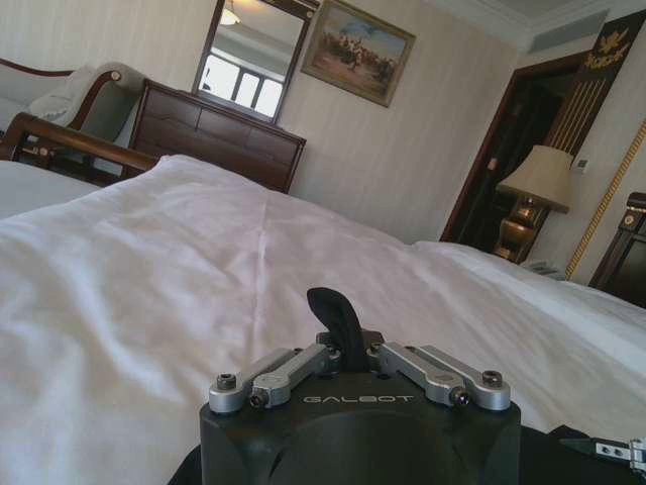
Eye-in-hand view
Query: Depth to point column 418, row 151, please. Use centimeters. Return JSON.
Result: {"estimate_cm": 357}
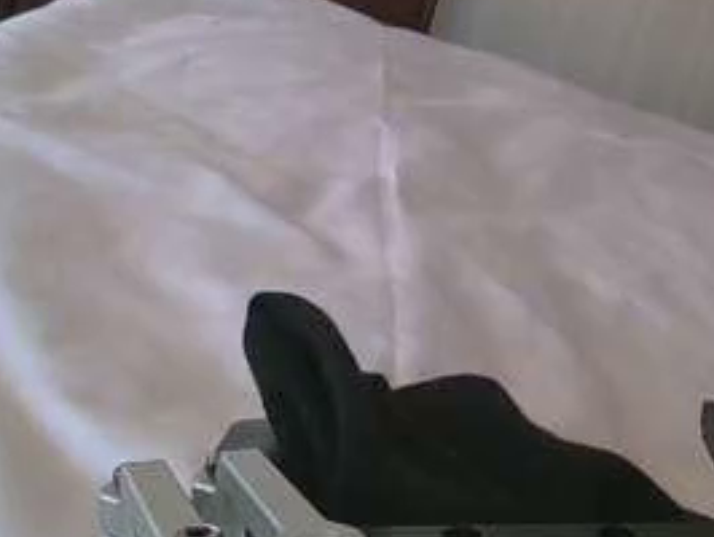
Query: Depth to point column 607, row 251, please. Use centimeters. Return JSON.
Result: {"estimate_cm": 63}
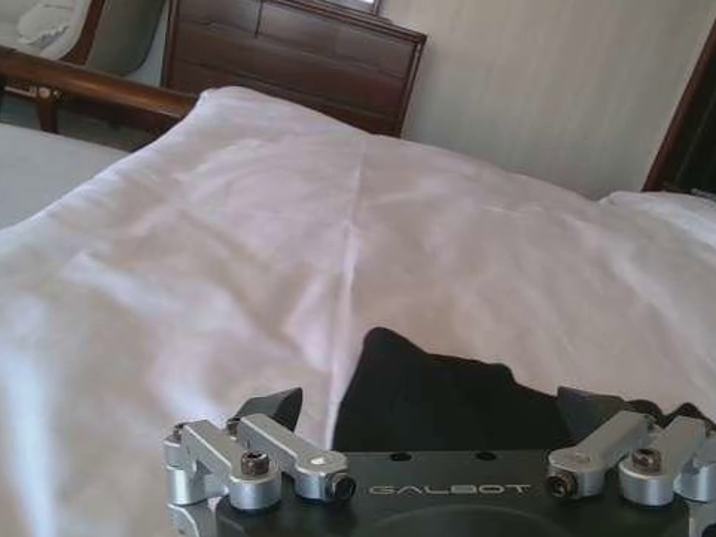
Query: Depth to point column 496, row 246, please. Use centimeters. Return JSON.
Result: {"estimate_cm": 75}
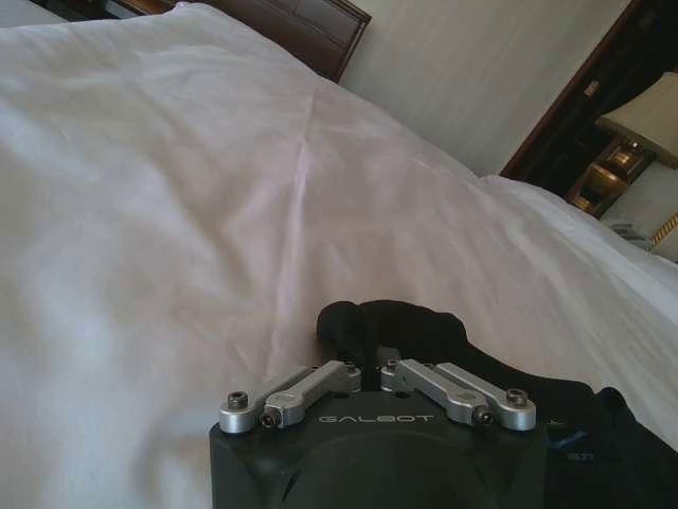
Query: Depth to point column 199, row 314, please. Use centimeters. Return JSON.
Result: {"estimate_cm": 19}
